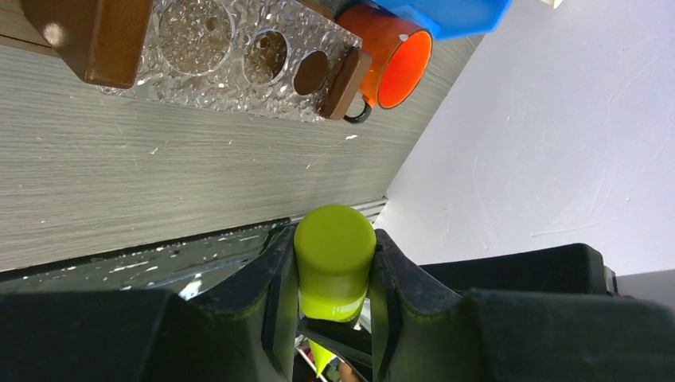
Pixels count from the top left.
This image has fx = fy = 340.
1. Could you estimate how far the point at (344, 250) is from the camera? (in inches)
4.5 inches.
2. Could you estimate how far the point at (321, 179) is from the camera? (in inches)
21.9 inches.
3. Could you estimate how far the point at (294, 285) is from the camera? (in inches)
4.9 inches.
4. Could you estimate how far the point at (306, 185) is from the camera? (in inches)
21.1 inches.
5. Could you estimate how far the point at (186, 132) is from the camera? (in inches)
12.4 inches.
